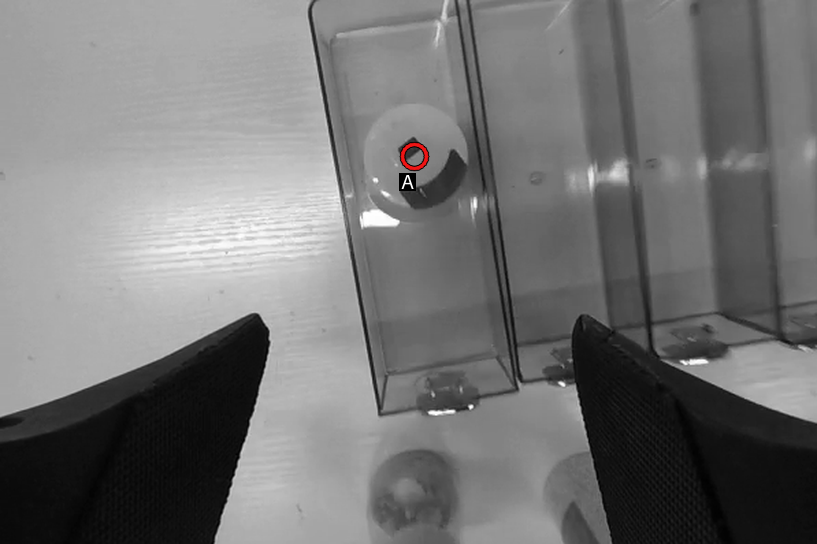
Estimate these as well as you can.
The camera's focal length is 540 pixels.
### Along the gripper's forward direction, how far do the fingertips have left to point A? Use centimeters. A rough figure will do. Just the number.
10

